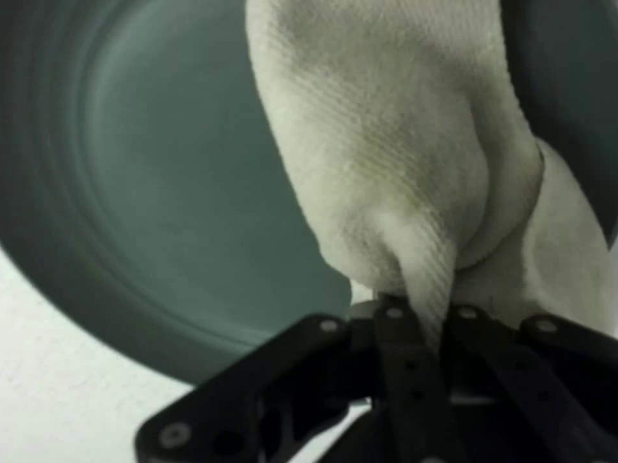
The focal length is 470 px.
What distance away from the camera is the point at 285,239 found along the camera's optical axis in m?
0.23

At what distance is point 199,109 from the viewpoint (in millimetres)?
194

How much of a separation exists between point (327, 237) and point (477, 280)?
53 millimetres

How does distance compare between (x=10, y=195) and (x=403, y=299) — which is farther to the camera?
(x=10, y=195)

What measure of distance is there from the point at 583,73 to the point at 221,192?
148mm

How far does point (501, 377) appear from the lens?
0.09 meters

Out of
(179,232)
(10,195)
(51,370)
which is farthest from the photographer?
(51,370)

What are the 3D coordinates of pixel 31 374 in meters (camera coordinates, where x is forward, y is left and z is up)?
(0.326, 0.191, -0.098)

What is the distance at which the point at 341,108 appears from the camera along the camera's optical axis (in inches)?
5.54

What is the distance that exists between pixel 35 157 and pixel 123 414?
221 mm

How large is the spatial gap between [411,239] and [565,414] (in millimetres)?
62

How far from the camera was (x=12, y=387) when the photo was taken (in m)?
0.34

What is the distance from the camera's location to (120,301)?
245mm

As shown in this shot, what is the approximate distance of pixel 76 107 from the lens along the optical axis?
7.61 inches

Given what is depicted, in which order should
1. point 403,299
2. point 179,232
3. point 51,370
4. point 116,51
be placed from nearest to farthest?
point 403,299 → point 116,51 → point 179,232 → point 51,370

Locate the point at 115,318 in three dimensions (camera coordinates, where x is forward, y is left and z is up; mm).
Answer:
(244, 100, -45)

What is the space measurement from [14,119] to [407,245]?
6.30 inches

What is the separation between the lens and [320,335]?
0.379 ft

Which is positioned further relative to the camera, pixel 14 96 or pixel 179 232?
pixel 179 232

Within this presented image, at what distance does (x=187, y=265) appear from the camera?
24.2cm

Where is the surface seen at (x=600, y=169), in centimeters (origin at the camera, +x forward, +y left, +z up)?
(16.5, -10.2, 2.2)

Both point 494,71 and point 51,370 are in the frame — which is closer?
point 494,71

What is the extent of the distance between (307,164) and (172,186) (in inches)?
3.57
